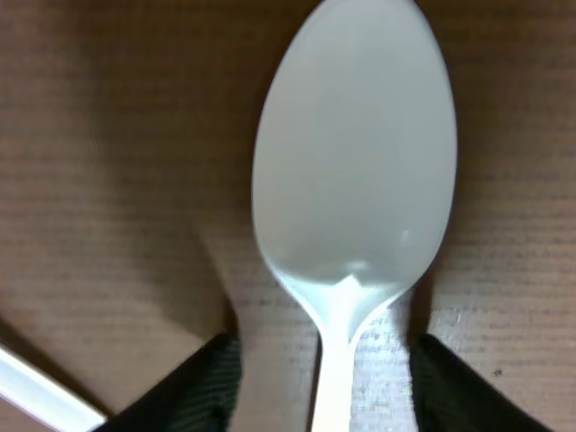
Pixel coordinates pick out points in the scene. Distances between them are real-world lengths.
Measured point to point, the point at (258, 251) and the point at (480, 397) are 0.050 m apart.
The camera is separated from the point at (75, 280) by 0.092 m.
The point at (99, 94) lies at roughly 0.071 m from the camera.
Looking through the camera, the point at (258, 251) is about 0.085 m away.
The distance between the lens and the point at (262, 165) is 0.073 m.
Going straight from the point at (75, 280) to the point at (99, 94) covers 0.044 m.
The camera is separated from the point at (97, 100) by 0.072 m.
